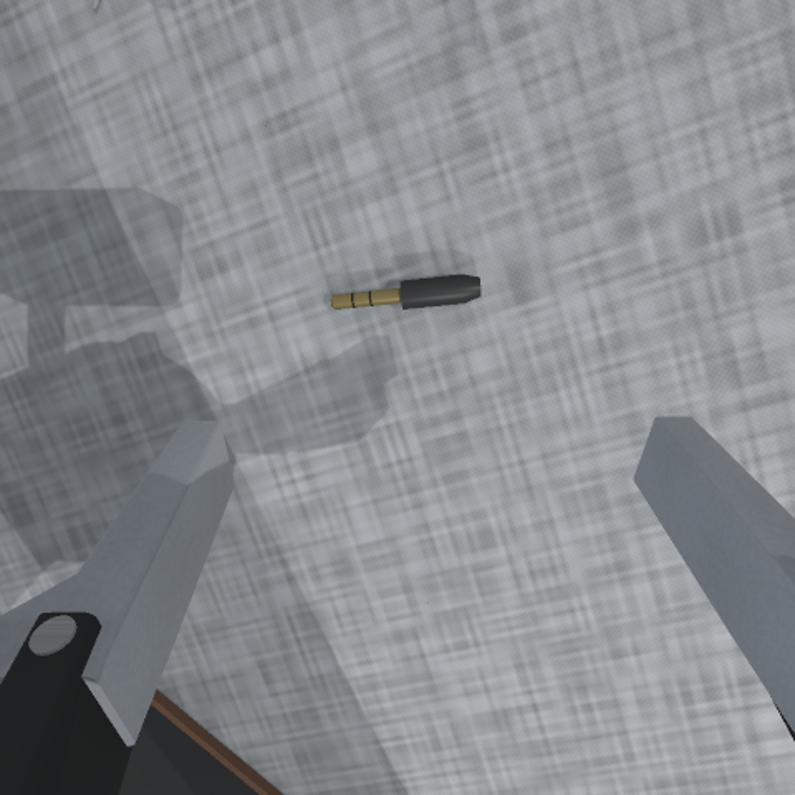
(1) Quick one: lateral offset from the jaws to pixel (645, 780)?
1. left 112 millimeters
2. right 112 millimeters
Solution: 2
(2) Please report the left/right offset of pixel (101, 401) from the gripper.
1. left 149 millimeters
2. right 149 millimeters
Solution: 1
(3) How far does the hand need to go straight ahead to be even with the plug?
1. 231 millimeters
2. 495 millimeters
3. 108 millimeters
4. 51 millimeters
Solution: 3
(4) Should the hand be moved left or right to match up with pixel (7, 535)?
1. left
2. right
Solution: 1
